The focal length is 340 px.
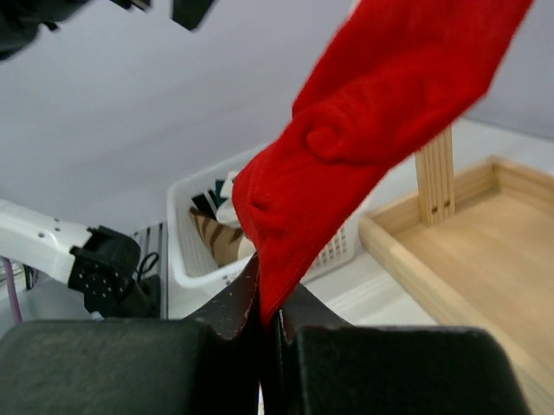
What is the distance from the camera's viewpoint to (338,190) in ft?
0.316

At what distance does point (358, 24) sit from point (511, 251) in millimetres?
419

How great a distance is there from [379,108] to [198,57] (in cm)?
65.6

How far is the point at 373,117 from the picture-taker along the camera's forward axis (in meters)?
0.087

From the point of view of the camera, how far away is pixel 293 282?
100 millimetres

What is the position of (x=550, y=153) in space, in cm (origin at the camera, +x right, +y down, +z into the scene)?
(45.2, -9.4, 55.5)

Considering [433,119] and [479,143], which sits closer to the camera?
[433,119]

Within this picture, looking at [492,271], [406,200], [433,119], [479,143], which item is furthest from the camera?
[479,143]

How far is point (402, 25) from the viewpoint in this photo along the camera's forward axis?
9.0 centimetres

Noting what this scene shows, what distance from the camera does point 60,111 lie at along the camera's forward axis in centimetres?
63.4

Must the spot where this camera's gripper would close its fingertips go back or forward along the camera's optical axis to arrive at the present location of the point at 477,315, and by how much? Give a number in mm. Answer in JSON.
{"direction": "forward", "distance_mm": 154}

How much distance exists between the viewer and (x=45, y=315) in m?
0.599

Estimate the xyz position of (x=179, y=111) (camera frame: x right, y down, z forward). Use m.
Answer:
(-0.199, -0.201, 0.690)

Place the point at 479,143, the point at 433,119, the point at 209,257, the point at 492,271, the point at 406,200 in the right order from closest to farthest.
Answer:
the point at 433,119
the point at 492,271
the point at 406,200
the point at 209,257
the point at 479,143

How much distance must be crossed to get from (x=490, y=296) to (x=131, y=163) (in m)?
0.666

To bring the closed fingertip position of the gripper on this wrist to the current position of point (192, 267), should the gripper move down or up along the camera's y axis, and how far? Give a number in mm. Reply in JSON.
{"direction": "down", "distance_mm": 55}

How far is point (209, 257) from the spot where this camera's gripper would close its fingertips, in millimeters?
416

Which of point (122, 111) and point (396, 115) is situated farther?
point (122, 111)

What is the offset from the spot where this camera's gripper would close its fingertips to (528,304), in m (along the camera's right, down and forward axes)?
(0.262, 0.077, 0.195)

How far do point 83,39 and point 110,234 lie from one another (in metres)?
0.386

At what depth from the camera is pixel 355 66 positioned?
0.311 ft

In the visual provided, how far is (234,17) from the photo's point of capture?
644mm

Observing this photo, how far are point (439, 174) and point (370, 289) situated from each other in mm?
179

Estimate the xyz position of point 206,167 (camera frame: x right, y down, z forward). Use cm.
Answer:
(-15.6, -9.6, 75.3)

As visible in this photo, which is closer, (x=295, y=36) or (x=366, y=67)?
(x=366, y=67)

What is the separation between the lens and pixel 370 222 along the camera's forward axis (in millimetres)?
460

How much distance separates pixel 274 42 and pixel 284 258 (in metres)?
0.680
